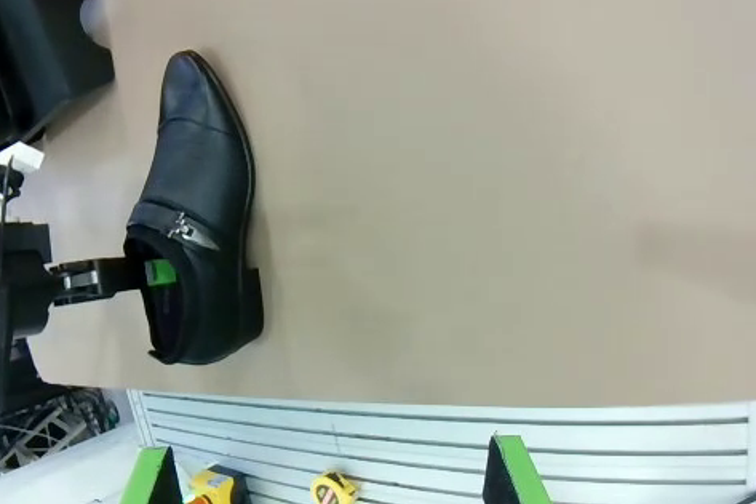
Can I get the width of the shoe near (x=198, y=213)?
10.5cm

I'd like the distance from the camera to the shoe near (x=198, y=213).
46.7cm

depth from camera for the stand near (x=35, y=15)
53.2cm

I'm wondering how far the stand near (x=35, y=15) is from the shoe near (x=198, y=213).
32.3cm

